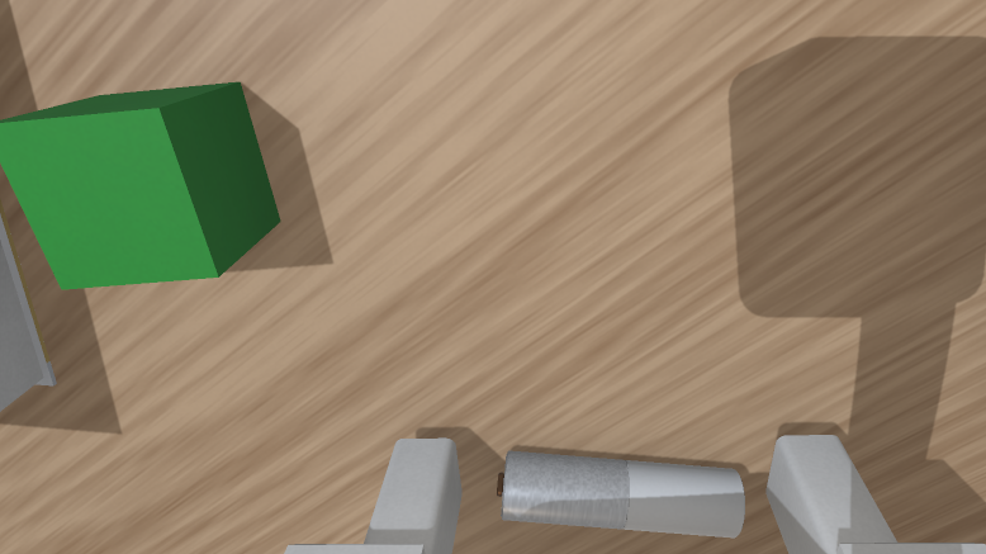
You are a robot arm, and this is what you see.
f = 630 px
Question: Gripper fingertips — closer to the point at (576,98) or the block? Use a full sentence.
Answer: For the point at (576,98) versus the block, the item nearer the tool tip is the point at (576,98).

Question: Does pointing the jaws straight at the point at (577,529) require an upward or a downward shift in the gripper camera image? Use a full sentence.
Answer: To be aimed dead at the point at (577,529), I should move in my camera view down.

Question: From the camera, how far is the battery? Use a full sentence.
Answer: The battery lies at roughly 12.8cm from the camera.

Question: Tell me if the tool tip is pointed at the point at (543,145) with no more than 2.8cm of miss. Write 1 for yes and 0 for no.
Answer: 0

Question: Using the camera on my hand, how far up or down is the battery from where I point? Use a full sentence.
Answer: In the end effector frame, the vertical misalignment between the approach axis and the battery is 0.2cm down.

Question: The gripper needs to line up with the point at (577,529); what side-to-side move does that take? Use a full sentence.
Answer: The lateral move that lines the hand up with the point at (577,529) is 0.7cm to the left.

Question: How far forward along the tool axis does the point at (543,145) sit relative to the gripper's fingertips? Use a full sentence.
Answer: Along where the gripper points, the separation between its tips and the point at (543,145) is 1.1cm.

